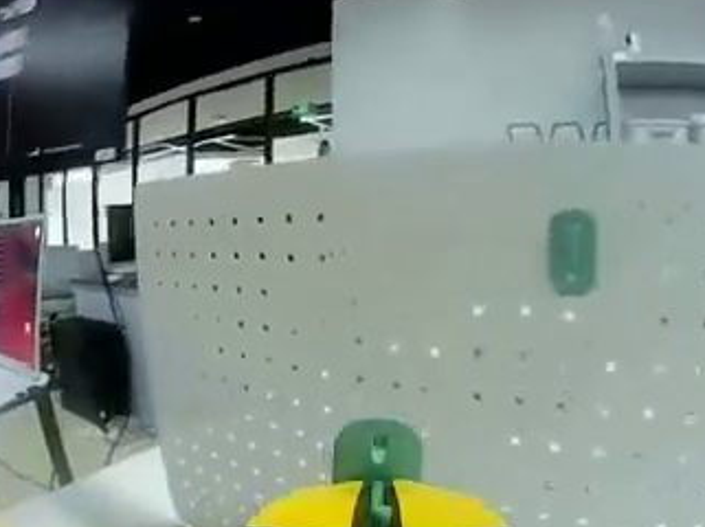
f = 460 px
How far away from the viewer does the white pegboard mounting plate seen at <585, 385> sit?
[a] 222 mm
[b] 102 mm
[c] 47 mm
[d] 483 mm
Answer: a
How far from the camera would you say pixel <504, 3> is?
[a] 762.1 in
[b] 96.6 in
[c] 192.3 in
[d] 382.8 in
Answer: b
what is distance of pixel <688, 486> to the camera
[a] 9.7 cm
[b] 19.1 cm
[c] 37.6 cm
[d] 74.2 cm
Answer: b
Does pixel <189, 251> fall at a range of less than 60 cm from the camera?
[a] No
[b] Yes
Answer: b
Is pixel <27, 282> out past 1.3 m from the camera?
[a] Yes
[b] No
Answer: b
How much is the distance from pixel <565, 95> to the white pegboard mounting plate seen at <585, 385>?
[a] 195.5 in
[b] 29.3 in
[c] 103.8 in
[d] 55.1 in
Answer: c
